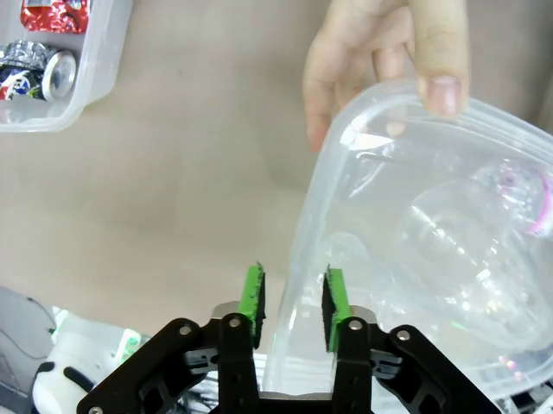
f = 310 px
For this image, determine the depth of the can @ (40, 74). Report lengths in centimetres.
24.1 cm
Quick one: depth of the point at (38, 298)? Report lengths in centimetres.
31.8 cm
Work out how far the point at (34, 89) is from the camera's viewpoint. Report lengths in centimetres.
24.3 cm
